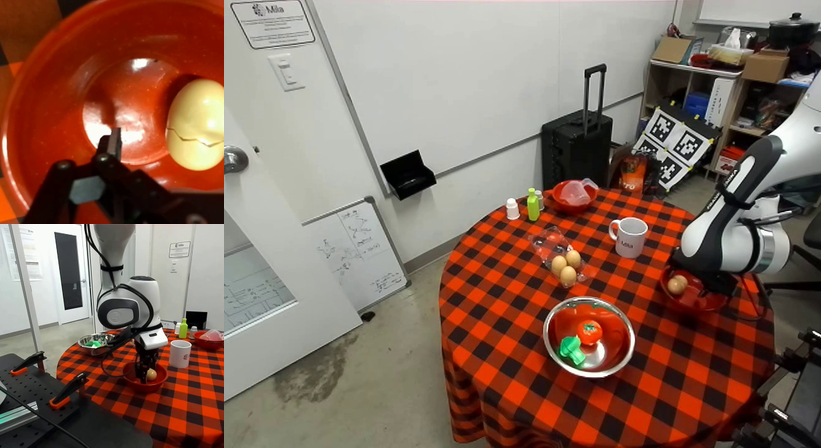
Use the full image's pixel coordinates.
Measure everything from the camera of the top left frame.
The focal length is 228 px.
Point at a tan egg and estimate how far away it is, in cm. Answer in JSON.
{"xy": [200, 124], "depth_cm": 14.0}
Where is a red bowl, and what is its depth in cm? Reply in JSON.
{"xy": [6, 143], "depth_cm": 12.2}
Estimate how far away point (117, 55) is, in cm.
15.5
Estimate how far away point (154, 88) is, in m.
0.17
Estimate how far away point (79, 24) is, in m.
0.10
